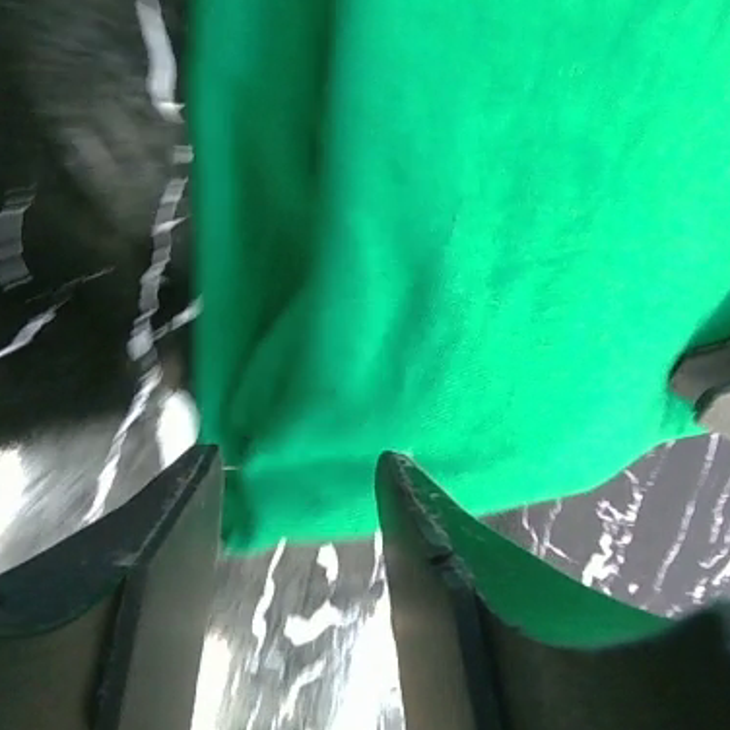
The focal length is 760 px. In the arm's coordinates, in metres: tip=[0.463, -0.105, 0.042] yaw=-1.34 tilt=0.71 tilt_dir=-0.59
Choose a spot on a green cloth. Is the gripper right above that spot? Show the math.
Green cloth: pixel (530, 146)
Going straight down, the gripper lands at: (279, 450)
Error right in the image: about 0.053 m
Error up in the image: about 0.058 m
Image right, in the arm's axes = (cos(yaw), sin(yaw)) = (cos(-1.34), sin(-1.34)) = (0.229, -0.973)
Image up, in the arm's axes = (-sin(yaw), cos(yaw)) = (0.973, 0.229)
Move = error right * image right + error up * image up = 0.053 * (0.229, -0.973) + 0.058 * (0.973, 0.229) = (0.069, -0.038) m
Target = tip + move = (0.463, -0.105) + (0.069, -0.038) = (0.532, -0.143) m
Length of the move = sqrt(0.069^2 + (-0.038)^2) = 0.079 m
Lined up (within 0.02 m)? 0.079 >= 0.02, so no
